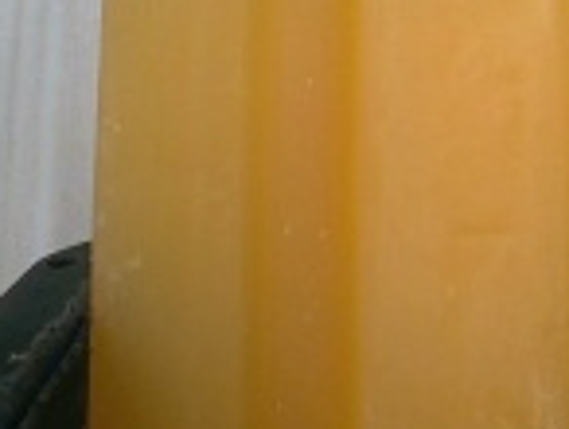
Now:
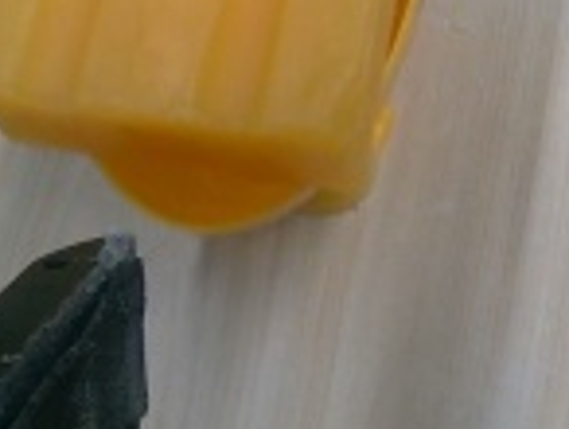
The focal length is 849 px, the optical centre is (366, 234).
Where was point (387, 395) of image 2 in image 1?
out of view
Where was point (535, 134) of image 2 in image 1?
out of view
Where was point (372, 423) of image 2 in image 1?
out of view
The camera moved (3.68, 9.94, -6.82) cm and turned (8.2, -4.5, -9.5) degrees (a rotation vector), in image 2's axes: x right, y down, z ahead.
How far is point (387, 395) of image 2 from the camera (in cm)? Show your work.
In image 1: out of view, so can't triangulate
Estimated depth ≈ 20.2 cm
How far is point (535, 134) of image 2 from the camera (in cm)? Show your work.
In image 1: out of view, so can't triangulate
Estimated depth ≈ 21.6 cm
